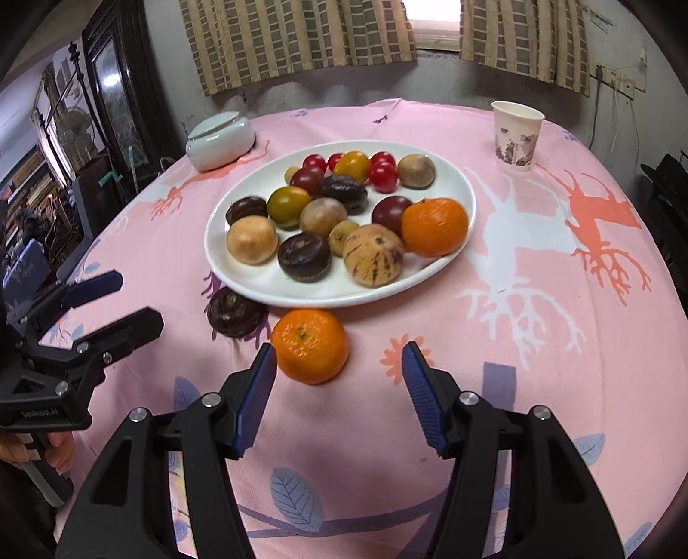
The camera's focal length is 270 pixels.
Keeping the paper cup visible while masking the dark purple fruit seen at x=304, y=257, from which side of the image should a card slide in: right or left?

left

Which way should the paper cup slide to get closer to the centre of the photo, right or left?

left

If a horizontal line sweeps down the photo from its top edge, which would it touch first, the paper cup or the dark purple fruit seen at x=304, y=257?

the paper cup

